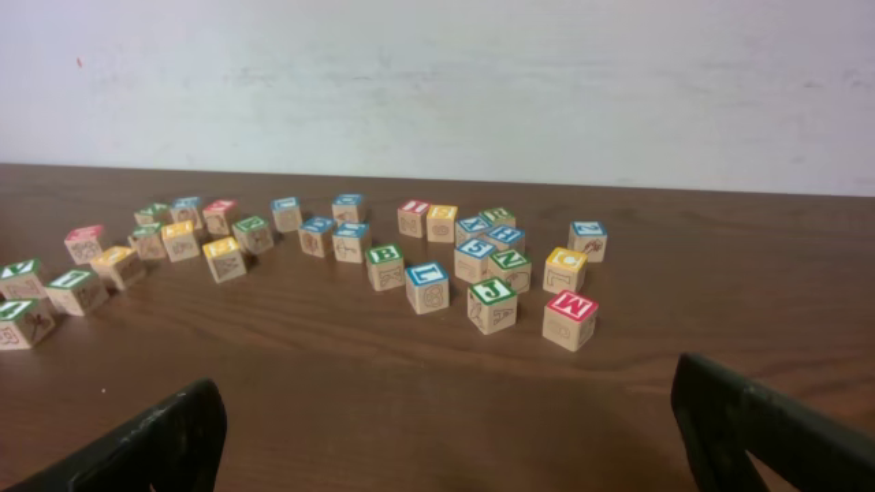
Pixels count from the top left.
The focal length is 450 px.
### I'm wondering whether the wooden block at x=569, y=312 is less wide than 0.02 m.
Nope.

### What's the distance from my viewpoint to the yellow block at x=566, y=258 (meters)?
0.393 m.

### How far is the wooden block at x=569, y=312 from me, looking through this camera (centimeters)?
33.2 cm.

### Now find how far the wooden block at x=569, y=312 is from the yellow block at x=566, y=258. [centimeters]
7.4 cm.

